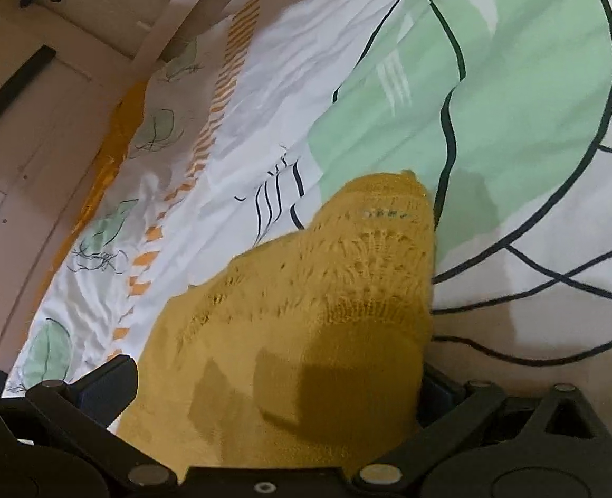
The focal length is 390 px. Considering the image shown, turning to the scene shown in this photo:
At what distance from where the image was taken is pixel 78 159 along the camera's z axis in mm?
901

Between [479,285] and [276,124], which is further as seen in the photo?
[276,124]

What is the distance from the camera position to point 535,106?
0.437 ft

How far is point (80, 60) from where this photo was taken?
3.186ft

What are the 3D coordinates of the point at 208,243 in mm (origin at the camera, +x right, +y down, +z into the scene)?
(-83, -5, 331)

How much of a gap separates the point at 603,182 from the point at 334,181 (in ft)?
0.517

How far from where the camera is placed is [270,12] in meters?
0.655

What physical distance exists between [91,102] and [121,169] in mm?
418

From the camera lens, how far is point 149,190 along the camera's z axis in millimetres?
618

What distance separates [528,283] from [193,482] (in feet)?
0.349

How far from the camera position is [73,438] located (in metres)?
0.059

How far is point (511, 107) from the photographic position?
144 millimetres

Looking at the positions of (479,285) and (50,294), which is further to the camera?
(50,294)

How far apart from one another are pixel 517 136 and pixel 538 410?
109mm

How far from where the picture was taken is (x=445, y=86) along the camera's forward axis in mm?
188

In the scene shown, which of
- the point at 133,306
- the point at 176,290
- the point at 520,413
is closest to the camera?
the point at 520,413

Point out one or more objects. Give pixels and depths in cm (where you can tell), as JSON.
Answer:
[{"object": "bed sheet", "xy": [525, 81], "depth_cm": 14.0}, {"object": "garment", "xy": [314, 302]}]

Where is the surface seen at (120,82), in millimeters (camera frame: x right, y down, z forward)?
(-552, -519, 1037)
